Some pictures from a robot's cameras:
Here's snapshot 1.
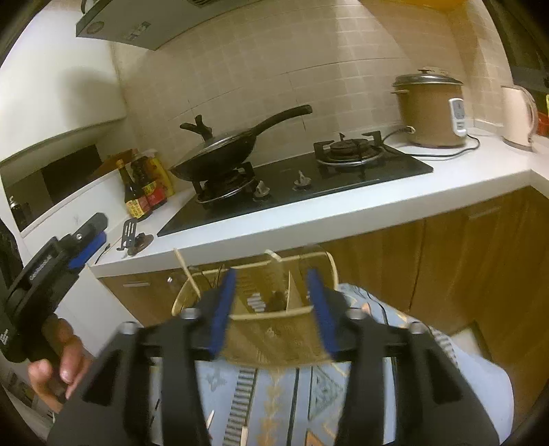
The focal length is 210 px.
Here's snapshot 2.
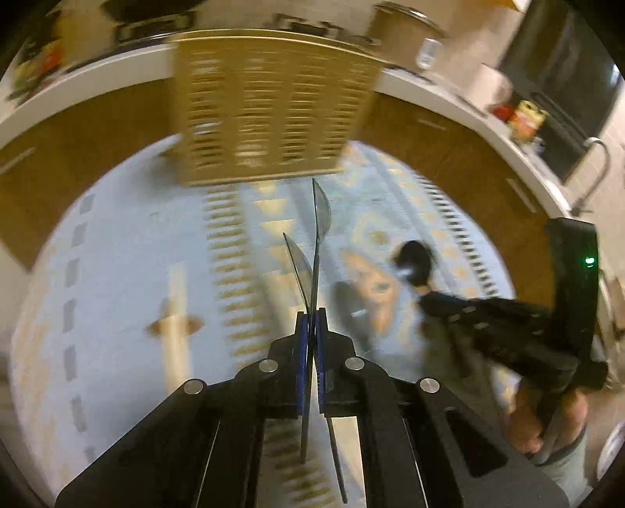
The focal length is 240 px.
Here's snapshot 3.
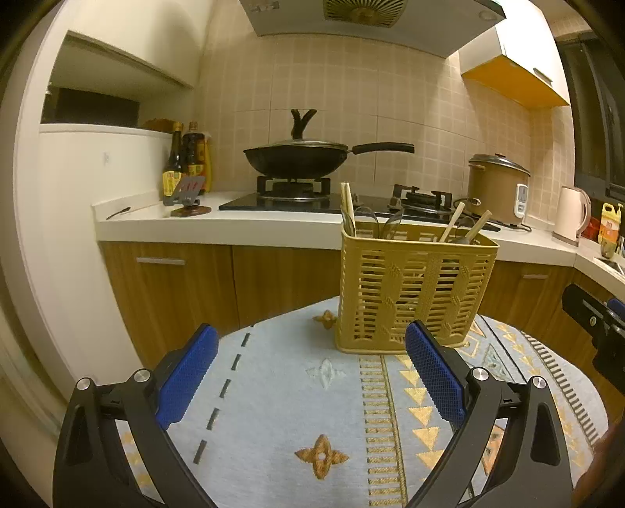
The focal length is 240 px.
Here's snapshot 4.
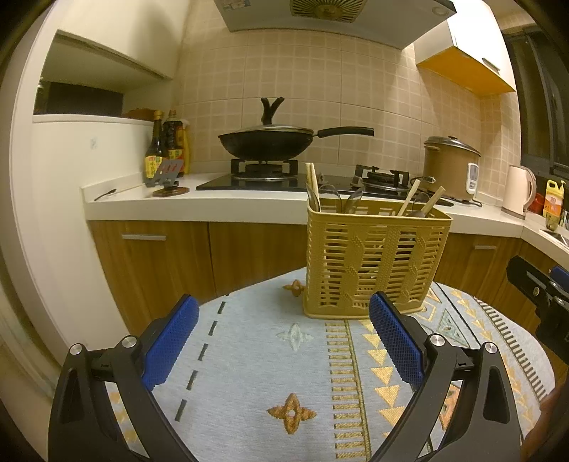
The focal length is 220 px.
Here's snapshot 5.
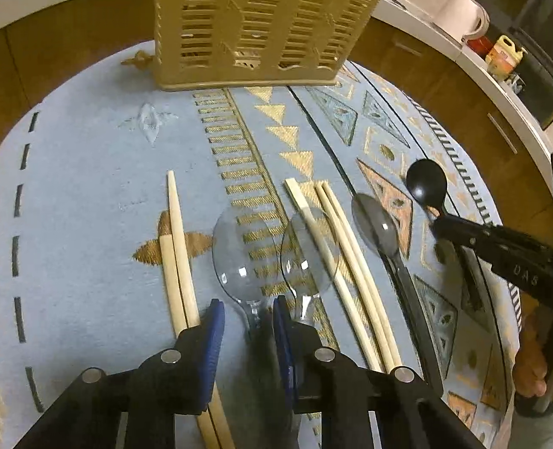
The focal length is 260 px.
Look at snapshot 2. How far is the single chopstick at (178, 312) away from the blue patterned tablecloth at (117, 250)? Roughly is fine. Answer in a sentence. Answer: Going straight from the single chopstick at (178, 312) to the blue patterned tablecloth at (117, 250) covers 0.08m.
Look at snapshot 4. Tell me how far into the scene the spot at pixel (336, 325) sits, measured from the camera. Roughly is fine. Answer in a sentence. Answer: From the look of it, the spot at pixel (336, 325) is 0.26m from the camera.
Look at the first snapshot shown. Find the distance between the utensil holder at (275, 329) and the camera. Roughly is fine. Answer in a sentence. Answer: Along the camera's viewing axis, the utensil holder at (275, 329) is 0.19m out.
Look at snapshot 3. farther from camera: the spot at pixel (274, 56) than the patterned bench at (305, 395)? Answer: Yes
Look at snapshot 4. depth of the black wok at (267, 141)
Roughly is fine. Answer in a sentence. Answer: Along the camera's viewing axis, the black wok at (267, 141) is 0.56m out.
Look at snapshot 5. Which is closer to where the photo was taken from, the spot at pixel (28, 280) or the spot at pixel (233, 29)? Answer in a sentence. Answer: Comparing the spot at pixel (28, 280) and the spot at pixel (233, 29), the smaller distance from the camera belongs to the spot at pixel (28, 280).
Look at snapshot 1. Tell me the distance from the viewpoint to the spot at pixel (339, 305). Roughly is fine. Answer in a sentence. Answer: Along the camera's viewing axis, the spot at pixel (339, 305) is 0.09m out.
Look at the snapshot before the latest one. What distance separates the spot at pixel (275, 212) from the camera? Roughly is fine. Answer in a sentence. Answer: The spot at pixel (275, 212) is at a depth of 0.42m.
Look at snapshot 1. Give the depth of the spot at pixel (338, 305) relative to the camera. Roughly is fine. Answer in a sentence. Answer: The range from the camera to the spot at pixel (338, 305) is 0.09m.
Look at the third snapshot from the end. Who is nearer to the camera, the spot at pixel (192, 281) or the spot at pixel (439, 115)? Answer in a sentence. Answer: The nearer to the camera, of the spot at pixel (192, 281) and the spot at pixel (439, 115), is the spot at pixel (192, 281).
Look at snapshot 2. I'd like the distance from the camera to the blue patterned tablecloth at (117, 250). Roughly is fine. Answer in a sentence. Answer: Relative to the camera, the blue patterned tablecloth at (117, 250) sits at a depth of 0.15m.
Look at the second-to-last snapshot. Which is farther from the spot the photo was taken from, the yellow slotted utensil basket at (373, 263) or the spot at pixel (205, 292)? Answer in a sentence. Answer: Between the yellow slotted utensil basket at (373, 263) and the spot at pixel (205, 292), the greater distance from the camera belongs to the spot at pixel (205, 292).
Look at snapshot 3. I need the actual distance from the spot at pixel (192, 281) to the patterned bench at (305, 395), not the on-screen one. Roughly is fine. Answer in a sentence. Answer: As the crow flies, the spot at pixel (192, 281) to the patterned bench at (305, 395) is 0.37m.
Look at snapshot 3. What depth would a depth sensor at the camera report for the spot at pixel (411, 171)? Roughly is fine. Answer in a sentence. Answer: The distance from the camera to the spot at pixel (411, 171) comes out to 0.92m.
